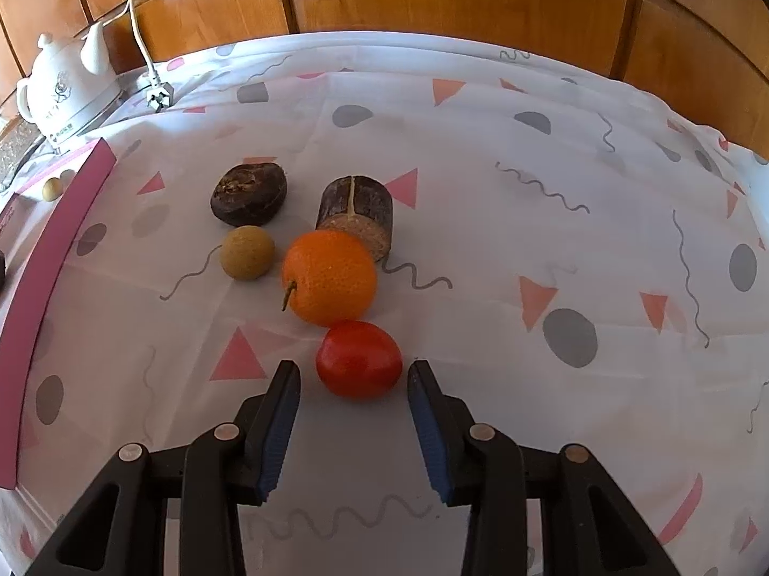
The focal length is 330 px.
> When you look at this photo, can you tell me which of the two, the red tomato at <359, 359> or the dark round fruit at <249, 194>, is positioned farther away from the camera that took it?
dark round fruit
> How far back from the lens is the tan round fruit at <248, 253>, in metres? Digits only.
0.147
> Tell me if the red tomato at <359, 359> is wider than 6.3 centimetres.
Nope.
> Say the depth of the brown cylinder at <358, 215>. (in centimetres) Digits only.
13.3
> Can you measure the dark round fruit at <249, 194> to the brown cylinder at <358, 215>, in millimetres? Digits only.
67
